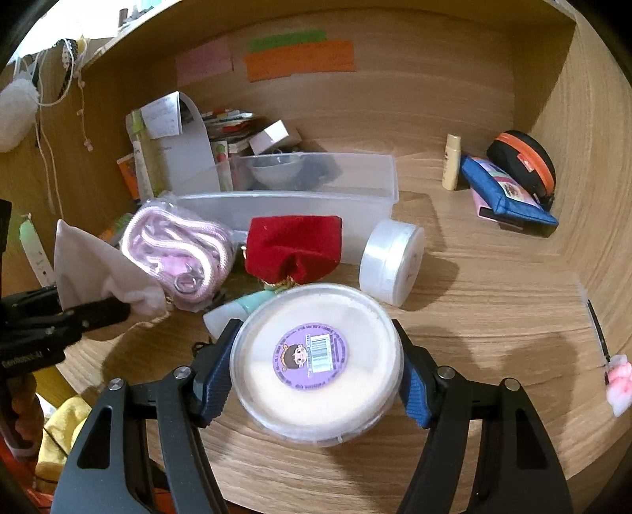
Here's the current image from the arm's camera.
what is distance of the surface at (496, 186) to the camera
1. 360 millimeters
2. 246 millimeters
2
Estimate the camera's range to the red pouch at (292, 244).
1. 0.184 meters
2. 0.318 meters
1
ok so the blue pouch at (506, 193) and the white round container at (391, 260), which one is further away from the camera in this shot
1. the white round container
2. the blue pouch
2
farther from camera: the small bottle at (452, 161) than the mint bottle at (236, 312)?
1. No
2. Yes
2
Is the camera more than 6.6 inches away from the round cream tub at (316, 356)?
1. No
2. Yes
1
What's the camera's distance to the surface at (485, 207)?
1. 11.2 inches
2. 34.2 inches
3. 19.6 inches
1
